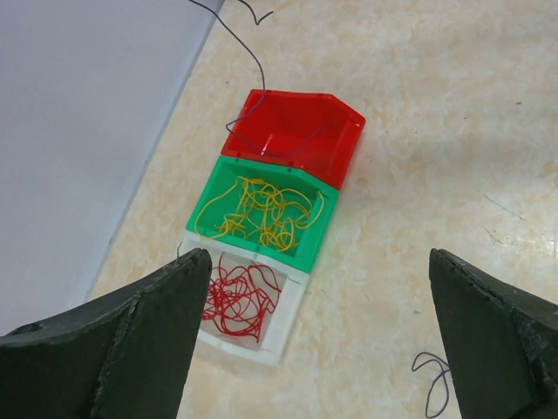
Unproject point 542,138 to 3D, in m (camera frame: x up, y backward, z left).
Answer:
(0.092, -0.451, -0.340)

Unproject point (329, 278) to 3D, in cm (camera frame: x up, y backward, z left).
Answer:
(-9.3, -50.6, -6.8)

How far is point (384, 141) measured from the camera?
548 millimetres

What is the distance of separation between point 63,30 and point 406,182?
0.577m

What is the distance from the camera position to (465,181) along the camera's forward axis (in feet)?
1.557

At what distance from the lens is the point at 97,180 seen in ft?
2.305

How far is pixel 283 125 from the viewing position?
626 mm

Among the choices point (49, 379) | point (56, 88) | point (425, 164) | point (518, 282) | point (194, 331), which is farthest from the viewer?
point (56, 88)

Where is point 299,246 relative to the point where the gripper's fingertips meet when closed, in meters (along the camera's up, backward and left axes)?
(-0.029, -0.339, -0.012)

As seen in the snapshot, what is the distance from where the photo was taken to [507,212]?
43.7 cm

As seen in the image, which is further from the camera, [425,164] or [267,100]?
[267,100]

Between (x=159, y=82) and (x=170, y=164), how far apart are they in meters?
0.188

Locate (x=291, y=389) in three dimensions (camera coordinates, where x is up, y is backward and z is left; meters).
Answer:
(-0.226, -0.471, -0.016)

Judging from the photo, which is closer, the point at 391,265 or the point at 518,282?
the point at 518,282

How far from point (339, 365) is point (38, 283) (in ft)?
1.646

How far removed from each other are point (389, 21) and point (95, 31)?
49.9cm

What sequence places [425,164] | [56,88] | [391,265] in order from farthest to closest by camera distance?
[56,88] > [425,164] > [391,265]

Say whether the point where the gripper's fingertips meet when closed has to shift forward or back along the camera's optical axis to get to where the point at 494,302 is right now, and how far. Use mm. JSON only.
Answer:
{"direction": "back", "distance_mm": 61}

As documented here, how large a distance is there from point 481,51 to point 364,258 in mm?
360

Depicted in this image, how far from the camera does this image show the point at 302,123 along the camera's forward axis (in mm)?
602

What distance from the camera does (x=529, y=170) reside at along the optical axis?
443 mm

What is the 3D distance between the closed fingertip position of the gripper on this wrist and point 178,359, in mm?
61

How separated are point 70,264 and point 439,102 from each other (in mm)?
663

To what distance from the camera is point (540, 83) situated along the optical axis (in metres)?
0.478

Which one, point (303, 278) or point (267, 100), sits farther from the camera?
point (267, 100)

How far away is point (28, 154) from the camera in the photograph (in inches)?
23.77

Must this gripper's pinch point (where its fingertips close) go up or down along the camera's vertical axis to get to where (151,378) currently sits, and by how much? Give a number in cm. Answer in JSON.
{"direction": "down", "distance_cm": 2.5}
